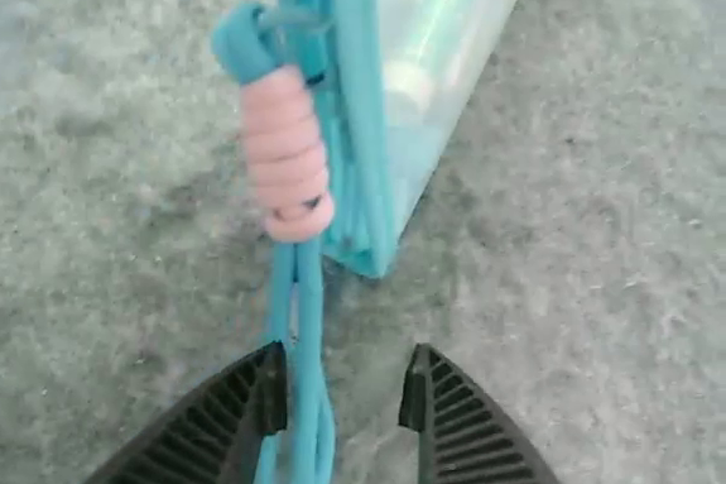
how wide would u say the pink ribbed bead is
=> 16 millimetres
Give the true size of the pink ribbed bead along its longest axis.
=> 35 millimetres
